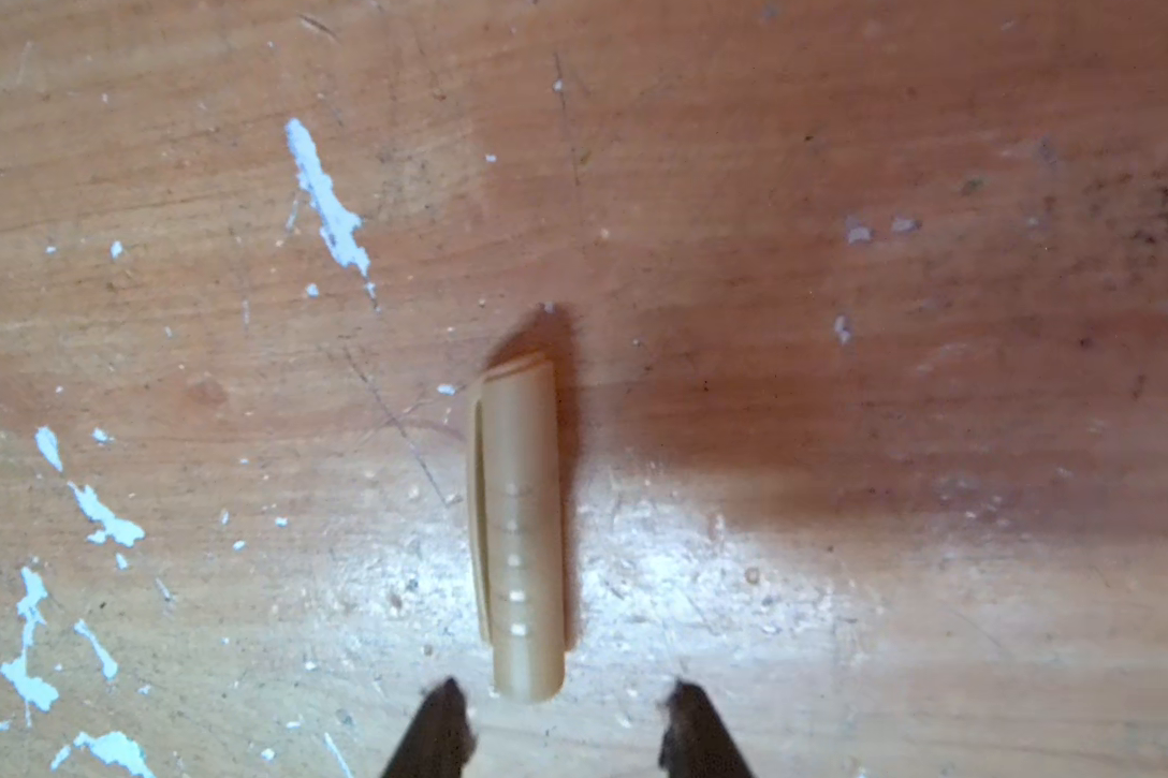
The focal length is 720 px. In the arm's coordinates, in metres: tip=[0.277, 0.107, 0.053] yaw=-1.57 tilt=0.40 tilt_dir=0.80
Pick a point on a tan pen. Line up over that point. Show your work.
Tan pen: at (513, 448)
Where the gripper would land: (618, 566)
Error right in the image ≈ -0.017 m
Error up in the image ≈ 0.022 m
Image right, in the arm's axes = (cos(yaw), sin(yaw)) = (cos(-1.57), sin(-1.57)) = (0.001, -1.000)
Image up, in the arm's axes = (-sin(yaw), cos(yaw)) = (1.000, 0.001)
Move = error right × image right + error up × image up = -0.017 × (0.001, -1.000) + 0.022 × (1.000, 0.001) = (0.022, 0.017) m
Target = tip + move = (0.277, 0.107) + (0.022, 0.017) = (0.299, 0.124) m
Length of the move = √(0.022² + 0.017²) = 0.028 m
Lined up to begin with (within 0.02 m)? 0.028 ≥ 0.02, so no
